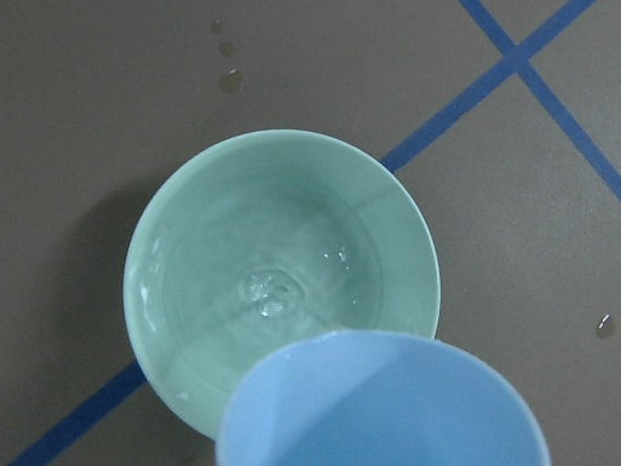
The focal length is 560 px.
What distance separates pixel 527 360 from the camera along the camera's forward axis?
0.896 feet

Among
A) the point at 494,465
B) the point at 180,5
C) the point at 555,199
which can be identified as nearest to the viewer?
the point at 494,465

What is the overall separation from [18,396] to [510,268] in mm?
228

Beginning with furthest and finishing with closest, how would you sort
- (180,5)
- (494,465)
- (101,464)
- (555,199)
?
(555,199) > (180,5) > (101,464) > (494,465)

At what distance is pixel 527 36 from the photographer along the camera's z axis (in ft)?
0.96

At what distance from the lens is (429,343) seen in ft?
0.50

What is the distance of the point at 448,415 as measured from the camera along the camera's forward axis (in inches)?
6.06

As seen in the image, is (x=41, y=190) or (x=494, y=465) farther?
(x=41, y=190)

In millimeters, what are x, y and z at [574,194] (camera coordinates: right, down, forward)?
(138, -20, 288)

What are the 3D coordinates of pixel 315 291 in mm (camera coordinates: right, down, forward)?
(2, 26, 255)

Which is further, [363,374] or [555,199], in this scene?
[555,199]

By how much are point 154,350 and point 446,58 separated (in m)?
0.20

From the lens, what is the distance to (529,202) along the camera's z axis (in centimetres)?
28.3

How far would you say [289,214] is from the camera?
0.25 metres

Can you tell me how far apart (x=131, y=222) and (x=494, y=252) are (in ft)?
0.57

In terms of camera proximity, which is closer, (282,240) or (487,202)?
(282,240)

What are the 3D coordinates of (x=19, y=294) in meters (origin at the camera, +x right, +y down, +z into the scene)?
(-0.121, 0.026, 0.235)

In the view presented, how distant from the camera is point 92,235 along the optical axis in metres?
0.24

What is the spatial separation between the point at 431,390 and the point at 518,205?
157mm

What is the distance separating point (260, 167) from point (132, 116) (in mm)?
68

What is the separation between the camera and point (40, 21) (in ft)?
0.82

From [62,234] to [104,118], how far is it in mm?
54

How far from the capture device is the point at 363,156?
0.22m
